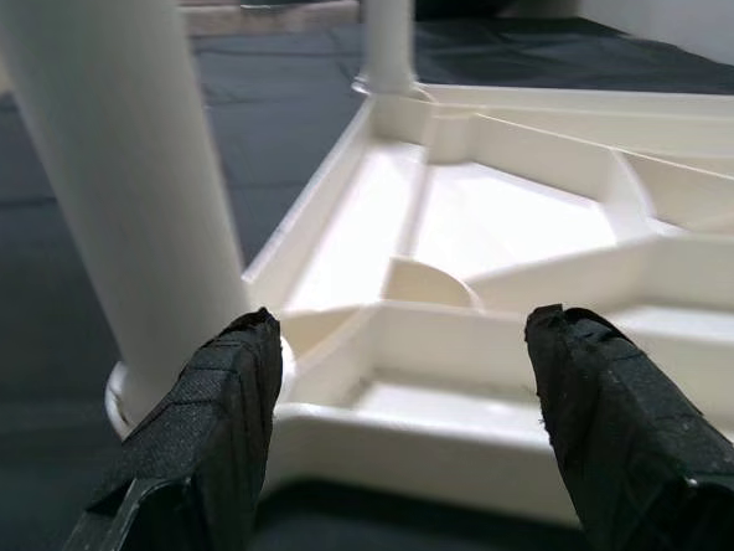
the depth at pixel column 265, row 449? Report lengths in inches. around 3.6 in
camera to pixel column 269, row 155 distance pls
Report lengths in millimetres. around 351 mm
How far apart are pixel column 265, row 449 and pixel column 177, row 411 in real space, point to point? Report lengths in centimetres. around 2.8 cm
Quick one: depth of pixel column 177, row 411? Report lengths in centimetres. around 6.8 cm
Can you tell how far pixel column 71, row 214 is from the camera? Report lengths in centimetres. around 12.3 cm
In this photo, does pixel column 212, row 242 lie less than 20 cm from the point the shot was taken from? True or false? true
